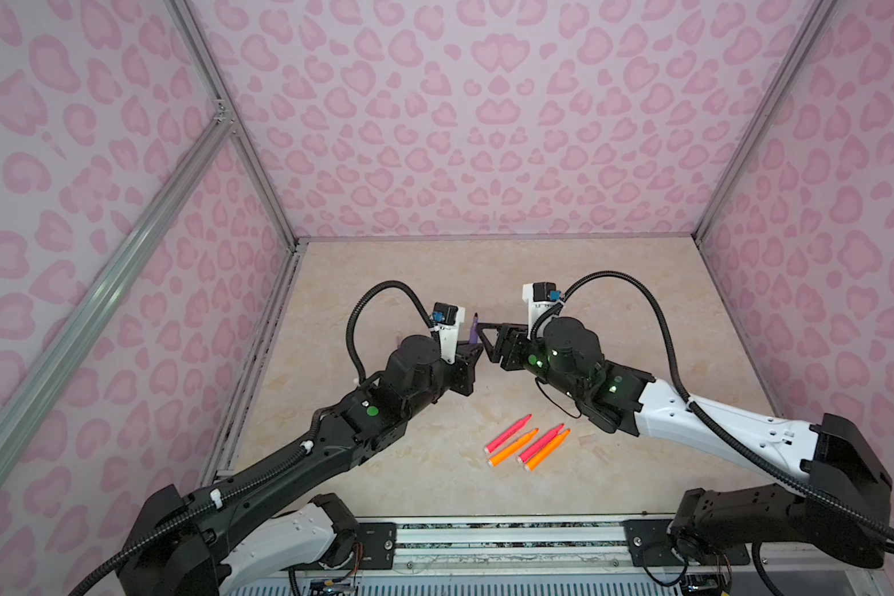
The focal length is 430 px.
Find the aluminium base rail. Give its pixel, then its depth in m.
(453, 557), 0.739 m
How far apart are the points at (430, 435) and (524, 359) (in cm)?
33.5
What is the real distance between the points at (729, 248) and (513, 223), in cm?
58.0
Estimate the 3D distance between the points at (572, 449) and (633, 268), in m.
0.53
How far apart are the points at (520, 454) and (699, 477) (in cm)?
34.2
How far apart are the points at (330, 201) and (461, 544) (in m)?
0.87
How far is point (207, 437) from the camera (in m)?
0.90
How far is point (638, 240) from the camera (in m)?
1.23
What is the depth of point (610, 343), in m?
1.02
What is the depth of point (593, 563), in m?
0.73
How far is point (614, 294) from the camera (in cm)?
110.4
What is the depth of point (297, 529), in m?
0.58
